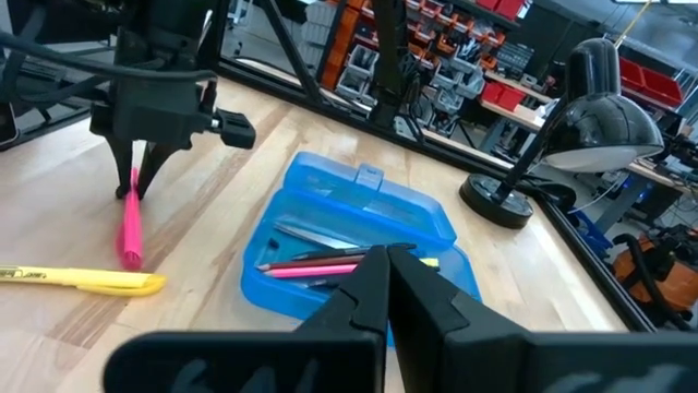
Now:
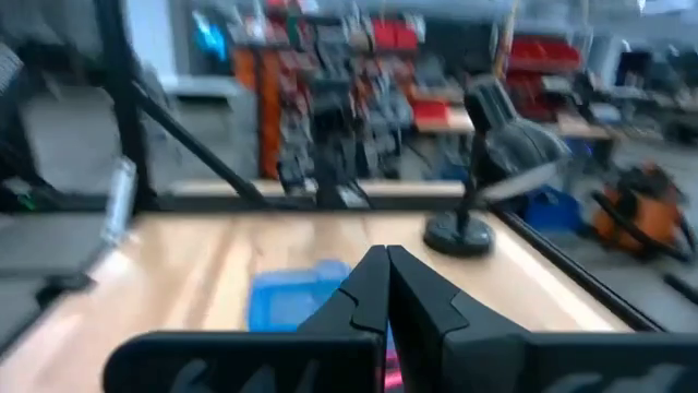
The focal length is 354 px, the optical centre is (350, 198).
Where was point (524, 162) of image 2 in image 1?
[607, 137]
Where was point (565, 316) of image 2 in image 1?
[576, 307]
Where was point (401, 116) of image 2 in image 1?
[470, 84]
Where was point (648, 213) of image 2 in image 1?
[674, 276]
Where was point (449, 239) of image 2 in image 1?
[487, 198]
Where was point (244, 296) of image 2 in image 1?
[281, 169]
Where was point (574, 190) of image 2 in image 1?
[606, 228]
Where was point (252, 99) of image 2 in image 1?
[329, 18]
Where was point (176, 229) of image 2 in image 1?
[230, 95]
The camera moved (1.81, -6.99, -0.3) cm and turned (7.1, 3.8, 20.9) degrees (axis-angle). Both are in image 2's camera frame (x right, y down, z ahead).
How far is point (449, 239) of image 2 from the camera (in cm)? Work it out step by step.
In image 1: (487, 198)
Lens distortion: small
Corrected for the turn = (487, 198) rotated by (-7.1, -3.8, -20.9) degrees = (460, 197)
Shift in y = 197 − 239 = -42 px
Pixels from centre = 197 − 198 = -1 px
Depth = (focal length × move down − pixels from centre × move ahead) ÷ shift = (354 × (-6.99) − (-1) × (-0.3)) ÷ (-42) = (-2474.46 − 0.3) ÷ (-42) = -2474.76 ÷ (-42) = 58.9 cm
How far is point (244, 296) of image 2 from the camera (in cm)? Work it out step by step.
In image 1: (281, 169)
Lens distortion: small
Corrected for the turn = (281, 169) rotated by (-7.1, -3.8, -20.9) degrees = (259, 243)
Shift in y = 243 − 296 = -53 px
Pixels from centre = 243 − 198 = 45 px
Depth = (focal length × move down − pixels from centre × move ahead) ÷ shift = (354 × (-6.99) − 45 × (-0.3)) ÷ (-53) = (-2474.46 − (-13.5)) ÷ (-53) = -2460.96 ÷ (-53) = 46.4 cm
